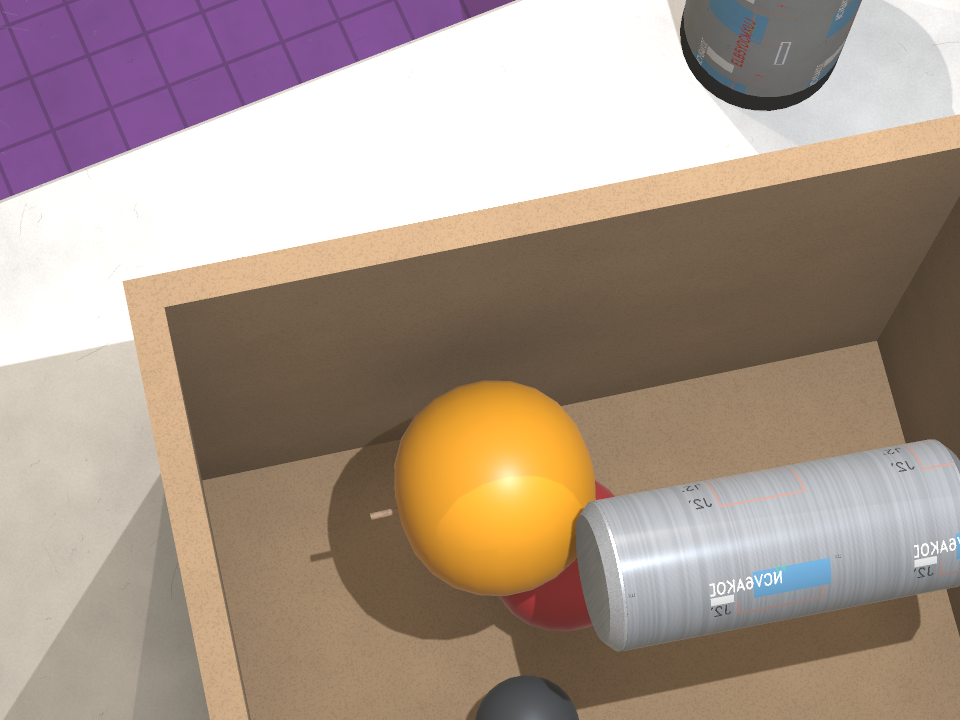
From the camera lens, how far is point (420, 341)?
3.274ft

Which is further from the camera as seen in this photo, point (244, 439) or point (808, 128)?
point (808, 128)

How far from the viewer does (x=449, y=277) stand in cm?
93.7

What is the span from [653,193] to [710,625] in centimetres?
15.6

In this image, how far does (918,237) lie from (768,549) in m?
0.14

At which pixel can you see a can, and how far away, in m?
(770, 544), 0.961 m

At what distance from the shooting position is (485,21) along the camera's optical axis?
117.4 centimetres

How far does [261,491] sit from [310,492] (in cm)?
1.9

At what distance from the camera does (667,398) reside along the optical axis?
1125 millimetres

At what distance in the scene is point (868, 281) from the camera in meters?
1.05

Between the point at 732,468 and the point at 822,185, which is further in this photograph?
the point at 732,468

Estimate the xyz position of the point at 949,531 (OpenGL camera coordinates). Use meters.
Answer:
(0.162, -0.059, -0.972)

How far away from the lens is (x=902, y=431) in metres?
1.12

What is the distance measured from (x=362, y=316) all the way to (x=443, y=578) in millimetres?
108

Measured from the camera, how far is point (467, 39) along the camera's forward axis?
1.17m

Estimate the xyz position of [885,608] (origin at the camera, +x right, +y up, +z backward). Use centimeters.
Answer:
(15.9, -9.8, -110.3)

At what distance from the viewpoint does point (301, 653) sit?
3.572 feet

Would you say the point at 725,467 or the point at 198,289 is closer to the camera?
the point at 198,289
